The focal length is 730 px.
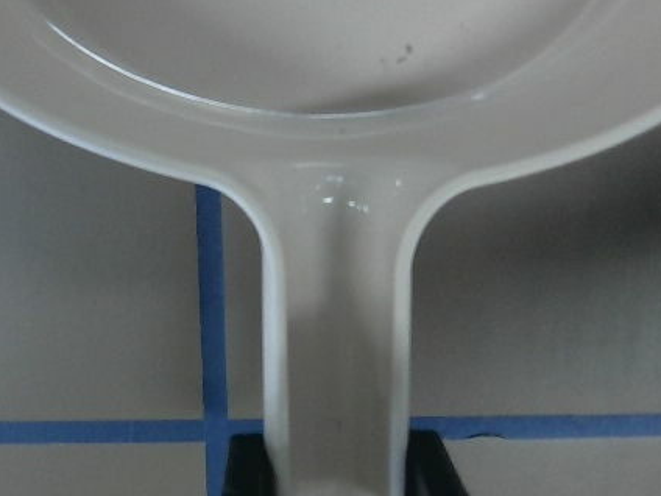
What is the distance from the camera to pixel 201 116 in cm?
19.1

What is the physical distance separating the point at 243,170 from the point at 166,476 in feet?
0.603

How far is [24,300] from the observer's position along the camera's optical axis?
278mm

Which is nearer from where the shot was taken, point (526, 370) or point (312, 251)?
point (312, 251)

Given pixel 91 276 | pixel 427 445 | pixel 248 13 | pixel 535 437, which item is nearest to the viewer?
pixel 427 445

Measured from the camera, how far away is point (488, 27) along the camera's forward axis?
20.2 centimetres

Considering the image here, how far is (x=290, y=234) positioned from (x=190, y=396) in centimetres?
15.6

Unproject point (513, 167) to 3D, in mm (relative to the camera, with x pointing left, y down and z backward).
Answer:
(-38, -17, -156)

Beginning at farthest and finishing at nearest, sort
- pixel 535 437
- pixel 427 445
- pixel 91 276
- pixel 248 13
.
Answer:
pixel 535 437
pixel 91 276
pixel 248 13
pixel 427 445

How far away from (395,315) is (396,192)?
26mm

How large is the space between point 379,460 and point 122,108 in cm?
10.1

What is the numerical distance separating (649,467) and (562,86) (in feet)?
0.611

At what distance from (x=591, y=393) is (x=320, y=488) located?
0.184m

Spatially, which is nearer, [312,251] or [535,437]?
[312,251]

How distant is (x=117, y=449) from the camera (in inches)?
11.38

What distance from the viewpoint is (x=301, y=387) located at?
0.490 ft

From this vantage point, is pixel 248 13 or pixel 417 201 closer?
pixel 417 201

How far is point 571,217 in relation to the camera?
0.943ft

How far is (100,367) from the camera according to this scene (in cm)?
28.4

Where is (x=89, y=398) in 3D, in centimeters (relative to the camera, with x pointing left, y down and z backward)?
(9.7, 6.0, -28.5)

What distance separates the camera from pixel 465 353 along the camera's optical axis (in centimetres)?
29.2

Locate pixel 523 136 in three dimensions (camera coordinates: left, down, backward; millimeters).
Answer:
(-45, -26, -175)

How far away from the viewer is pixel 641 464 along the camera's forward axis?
30.4 cm
